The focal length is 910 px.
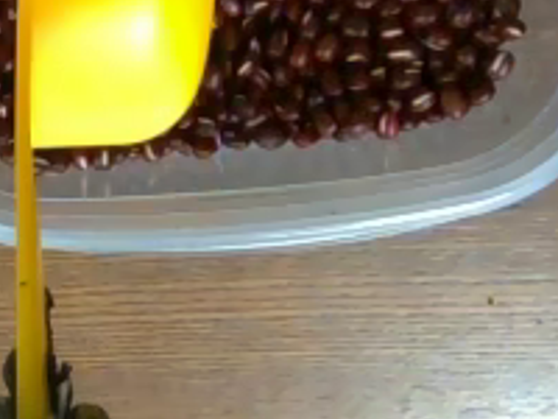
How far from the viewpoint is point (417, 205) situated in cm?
19.6

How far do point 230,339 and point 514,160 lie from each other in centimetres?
11.2

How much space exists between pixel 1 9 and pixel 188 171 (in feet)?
0.20

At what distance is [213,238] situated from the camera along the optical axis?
0.19 meters

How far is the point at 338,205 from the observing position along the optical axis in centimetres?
19.6

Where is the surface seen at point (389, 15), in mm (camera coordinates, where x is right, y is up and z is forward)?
(25, 46, 224)

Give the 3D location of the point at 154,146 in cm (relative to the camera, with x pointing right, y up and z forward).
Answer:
(-3.1, 1.5, 22.4)

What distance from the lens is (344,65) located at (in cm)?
22.7

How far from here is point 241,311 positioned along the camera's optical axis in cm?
27.7

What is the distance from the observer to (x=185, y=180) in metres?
0.22

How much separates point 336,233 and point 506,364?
0.369 ft

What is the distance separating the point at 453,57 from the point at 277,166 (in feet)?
0.16

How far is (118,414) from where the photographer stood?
0.924 feet

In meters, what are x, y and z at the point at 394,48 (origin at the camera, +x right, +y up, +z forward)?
(0.026, 0.038, 0.224)

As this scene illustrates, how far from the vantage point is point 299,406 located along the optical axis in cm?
28.5

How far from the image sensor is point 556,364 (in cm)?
28.8
